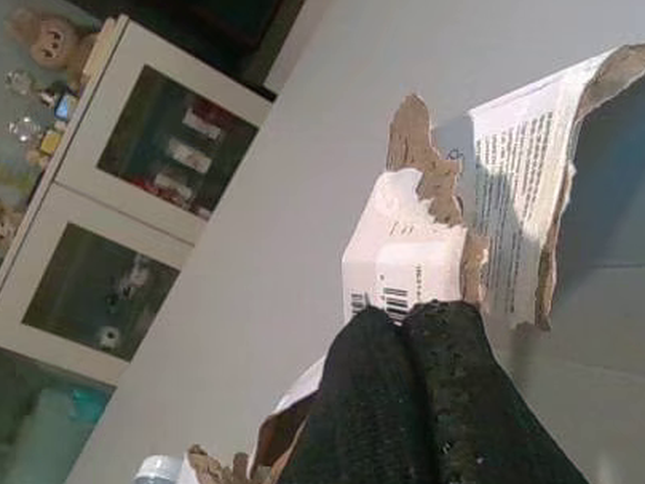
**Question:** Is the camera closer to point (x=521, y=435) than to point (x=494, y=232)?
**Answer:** Yes

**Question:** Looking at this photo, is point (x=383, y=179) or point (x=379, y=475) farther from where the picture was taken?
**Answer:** Out of point (x=383, y=179) and point (x=379, y=475), the one further from the camera is point (x=383, y=179).

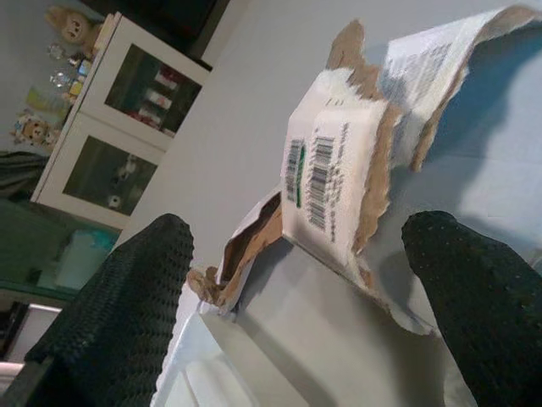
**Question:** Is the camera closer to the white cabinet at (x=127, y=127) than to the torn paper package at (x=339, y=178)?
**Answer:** No

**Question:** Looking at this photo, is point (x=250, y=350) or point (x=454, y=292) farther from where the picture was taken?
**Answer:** Out of point (x=250, y=350) and point (x=454, y=292), the one further from the camera is point (x=250, y=350).

